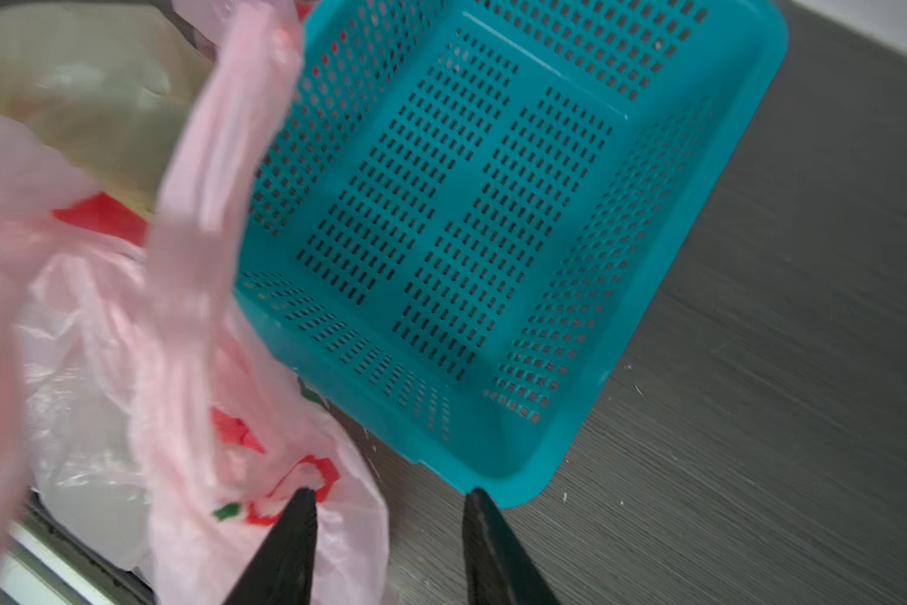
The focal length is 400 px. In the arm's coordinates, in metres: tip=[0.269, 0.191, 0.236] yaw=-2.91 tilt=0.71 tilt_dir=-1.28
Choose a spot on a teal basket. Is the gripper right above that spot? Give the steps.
Teal basket: at (537, 79)
Where the gripper would land: (417, 441)
Offset right in the picture ≈ 0.104 m
Offset up in the picture ≈ 0.270 m
Picture right, in the arm's axes = (cos(yaw), sin(yaw)) = (cos(-2.91), sin(-2.91)) = (-0.973, -0.230)
Picture up, in the arm's axes = (-sin(yaw), cos(yaw)) = (0.230, -0.973)
Move = offset right × picture right + offset up × picture up = 0.104 × (-0.973, -0.230) + 0.270 × (0.230, -0.973) = (-0.039, -0.287) m
Target = tip + move = (0.269, 0.191) + (-0.039, -0.287) = (0.230, -0.096) m
Distance to move = √((-0.039)² + (-0.287)²) = 0.290 m
Lined up (within 0.02 m)? 0.290 ≥ 0.02, so no
